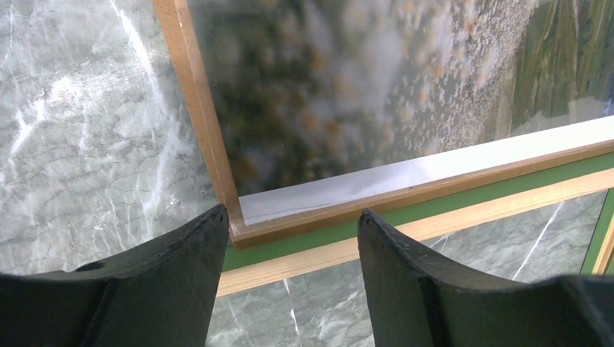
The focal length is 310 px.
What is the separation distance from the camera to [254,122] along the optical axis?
13.7cm

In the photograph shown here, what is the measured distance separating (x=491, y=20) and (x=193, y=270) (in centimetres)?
16.3

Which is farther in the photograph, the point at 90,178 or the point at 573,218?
the point at 573,218

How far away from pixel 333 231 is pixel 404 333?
0.090 metres

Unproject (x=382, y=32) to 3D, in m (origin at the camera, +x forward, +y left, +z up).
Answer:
(0.132, -0.033, 0.061)

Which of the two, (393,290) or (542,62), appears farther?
(542,62)

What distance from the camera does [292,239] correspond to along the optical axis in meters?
0.166

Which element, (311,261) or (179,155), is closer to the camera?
(179,155)

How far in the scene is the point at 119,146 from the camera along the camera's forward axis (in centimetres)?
13.5

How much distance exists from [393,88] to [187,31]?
9.1 centimetres

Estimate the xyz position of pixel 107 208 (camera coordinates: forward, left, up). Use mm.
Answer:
(147, 94, -16)

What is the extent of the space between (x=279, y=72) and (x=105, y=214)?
106mm

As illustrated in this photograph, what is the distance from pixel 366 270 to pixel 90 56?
13.8cm

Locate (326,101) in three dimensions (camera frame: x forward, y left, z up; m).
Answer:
(0.141, -0.009, 0.033)

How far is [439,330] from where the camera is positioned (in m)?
0.061

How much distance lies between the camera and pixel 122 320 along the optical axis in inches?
2.50

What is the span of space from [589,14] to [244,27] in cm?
16.4

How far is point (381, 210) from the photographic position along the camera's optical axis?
0.569 ft

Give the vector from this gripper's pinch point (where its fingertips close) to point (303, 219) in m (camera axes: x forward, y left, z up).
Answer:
(0.016, -0.005, -0.006)

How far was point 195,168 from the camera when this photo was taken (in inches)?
5.79

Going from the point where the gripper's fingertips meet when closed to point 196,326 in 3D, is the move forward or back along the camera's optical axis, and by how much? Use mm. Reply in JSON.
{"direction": "back", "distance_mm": 43}

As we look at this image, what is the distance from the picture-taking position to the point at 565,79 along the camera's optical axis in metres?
0.163

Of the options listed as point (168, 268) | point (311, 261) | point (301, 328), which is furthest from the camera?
point (301, 328)

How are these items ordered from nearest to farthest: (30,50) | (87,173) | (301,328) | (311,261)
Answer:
(30,50)
(87,173)
(311,261)
(301,328)

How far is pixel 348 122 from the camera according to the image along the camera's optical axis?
0.147 m

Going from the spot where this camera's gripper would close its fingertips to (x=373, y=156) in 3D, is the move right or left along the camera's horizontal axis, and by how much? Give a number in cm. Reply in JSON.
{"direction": "right", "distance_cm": 4.0}

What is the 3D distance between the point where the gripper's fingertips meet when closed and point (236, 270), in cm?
4.3
